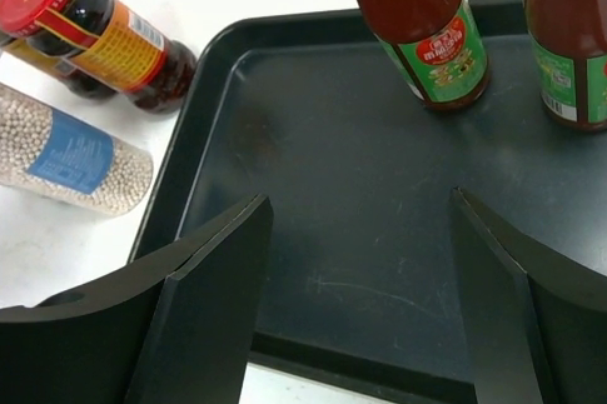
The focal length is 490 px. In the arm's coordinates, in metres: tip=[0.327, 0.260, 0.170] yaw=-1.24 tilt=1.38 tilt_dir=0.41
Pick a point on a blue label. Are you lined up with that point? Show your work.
Blue label: pixel (76, 156)
Where the gripper would land if it went straight down: (472, 292)
Error right in the picture: about -0.250 m
Error up in the picture: about 0.100 m
Picture right, in the arm's axes = (cos(yaw), sin(yaw)) = (cos(-1.24), sin(-1.24)) = (0.325, -0.946)
Picture up, in the arm's axes = (-sin(yaw), cos(yaw)) = (0.946, 0.325)
Move = error right * picture right + error up * picture up = -0.250 * (0.325, -0.946) + 0.100 * (0.946, 0.325) = (0.013, 0.269) m
Target = tip + move = (0.327, 0.260) + (0.013, 0.269) = (0.340, 0.529) m
Distance to move = sqrt(0.013^2 + 0.269^2) = 0.269 m
Lined up (within 0.02 m)? 0.269 >= 0.02, so no
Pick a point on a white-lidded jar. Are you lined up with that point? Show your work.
White-lidded jar: pixel (31, 146)
Where the gripper would land if it went straight down: (472, 292)
Error right in the picture: about -0.250 m
Error up in the picture: about 0.092 m
Picture right, in the arm's axes = (cos(yaw), sin(yaw)) = (cos(-1.24), sin(-1.24)) = (0.325, -0.946)
Picture up, in the arm's axes = (-sin(yaw), cos(yaw)) = (0.946, 0.325)
Move = error right * picture right + error up * picture up = -0.250 * (0.325, -0.946) + 0.092 * (0.946, 0.325) = (0.006, 0.266) m
Target = tip + move = (0.327, 0.260) + (0.006, 0.266) = (0.333, 0.526) m
Distance to move = sqrt(0.006^2 + 0.266^2) = 0.266 m
Lined up (within 0.02 m)? 0.266 >= 0.02, so no
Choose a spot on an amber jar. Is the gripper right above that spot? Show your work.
Amber jar: pixel (56, 6)
Where the gripper would land if it went straight down: (472, 292)
Error right in the picture: about -0.216 m
Error up in the picture: about 0.171 m
Picture right, in the arm's axes = (cos(yaw), sin(yaw)) = (cos(-1.24), sin(-1.24)) = (0.325, -0.946)
Picture up, in the arm's axes = (-sin(yaw), cos(yaw)) = (0.946, 0.325)
Move = error right * picture right + error up * picture up = -0.216 * (0.325, -0.946) + 0.171 * (0.946, 0.325) = (0.092, 0.260) m
Target = tip + move = (0.327, 0.260) + (0.092, 0.260) = (0.419, 0.520) m
Distance to move = sqrt(0.092^2 + 0.260^2) = 0.276 m
Lined up (within 0.02 m)? 0.276 >= 0.02, so no
